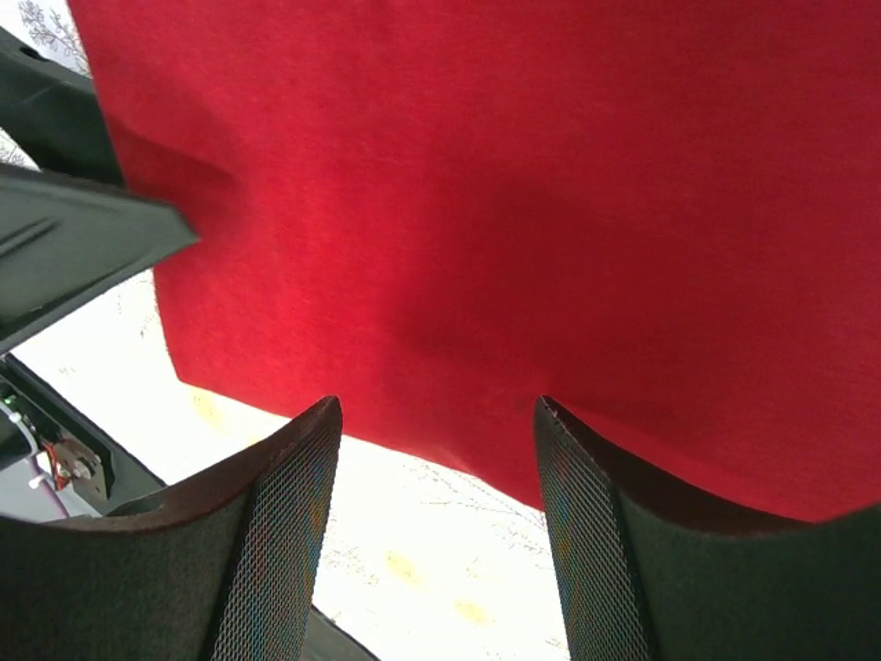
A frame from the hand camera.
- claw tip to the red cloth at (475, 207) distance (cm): 5.5
